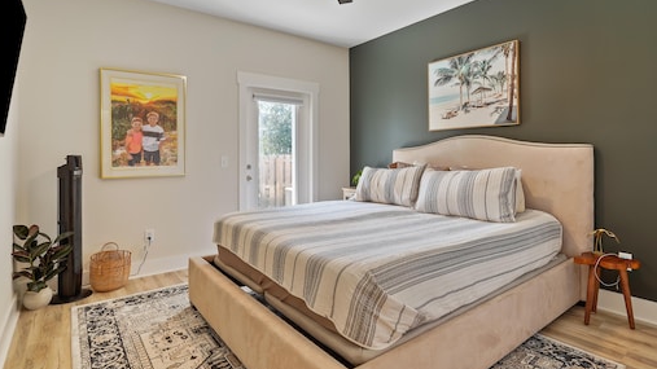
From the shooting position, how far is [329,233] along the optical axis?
80.5 inches

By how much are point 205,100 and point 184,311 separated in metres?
2.10

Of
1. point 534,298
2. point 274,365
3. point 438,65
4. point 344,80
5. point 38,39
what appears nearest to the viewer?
point 274,365

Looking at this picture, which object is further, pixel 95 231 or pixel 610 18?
pixel 95 231

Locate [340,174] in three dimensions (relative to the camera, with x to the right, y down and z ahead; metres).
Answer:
(0.18, -0.14, 4.84)

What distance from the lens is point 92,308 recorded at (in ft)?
9.11

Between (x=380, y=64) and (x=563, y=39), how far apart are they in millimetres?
2124

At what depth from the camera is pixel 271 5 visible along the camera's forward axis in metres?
3.49

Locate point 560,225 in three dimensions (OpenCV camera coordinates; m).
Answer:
(1.70, 0.30, 2.49)

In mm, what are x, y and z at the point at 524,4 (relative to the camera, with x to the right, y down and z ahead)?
(1677, -1541, 2895)

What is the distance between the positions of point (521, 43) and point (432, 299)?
2531 mm

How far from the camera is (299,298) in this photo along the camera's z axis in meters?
1.66

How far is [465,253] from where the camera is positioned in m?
1.74

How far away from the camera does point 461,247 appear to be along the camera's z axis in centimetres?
174

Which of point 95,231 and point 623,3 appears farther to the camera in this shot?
point 95,231

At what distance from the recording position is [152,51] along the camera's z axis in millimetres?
3477

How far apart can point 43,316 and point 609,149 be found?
4176mm

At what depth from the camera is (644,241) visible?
2294 mm

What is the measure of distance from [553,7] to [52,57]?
4089 millimetres

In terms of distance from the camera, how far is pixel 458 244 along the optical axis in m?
1.75

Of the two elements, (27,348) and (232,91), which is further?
(232,91)

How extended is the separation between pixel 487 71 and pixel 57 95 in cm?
369

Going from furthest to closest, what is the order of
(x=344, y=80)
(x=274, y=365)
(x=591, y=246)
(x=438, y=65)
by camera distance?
(x=344, y=80) > (x=438, y=65) > (x=591, y=246) > (x=274, y=365)
